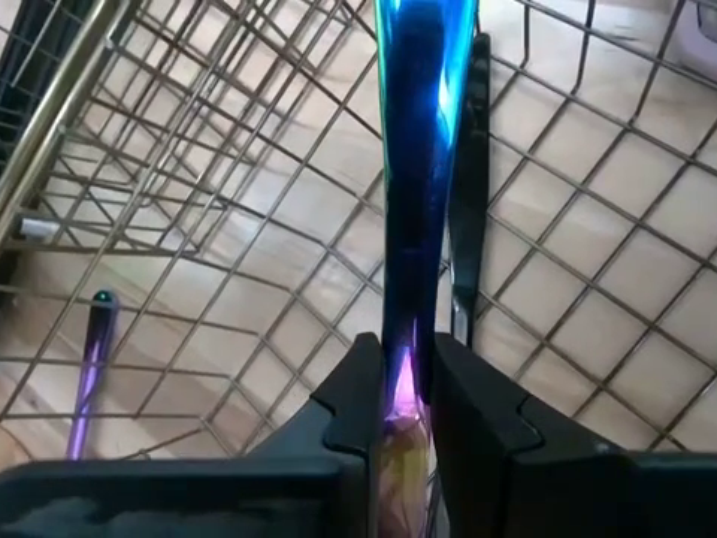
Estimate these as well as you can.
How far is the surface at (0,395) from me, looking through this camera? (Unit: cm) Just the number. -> 32.4
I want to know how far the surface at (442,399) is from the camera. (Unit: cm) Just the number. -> 8.4
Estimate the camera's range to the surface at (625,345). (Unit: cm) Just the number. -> 17.6
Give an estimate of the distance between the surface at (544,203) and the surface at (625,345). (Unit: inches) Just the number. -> 2.4
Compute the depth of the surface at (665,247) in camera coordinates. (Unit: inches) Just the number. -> 6.8
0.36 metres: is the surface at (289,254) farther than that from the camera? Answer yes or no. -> No.
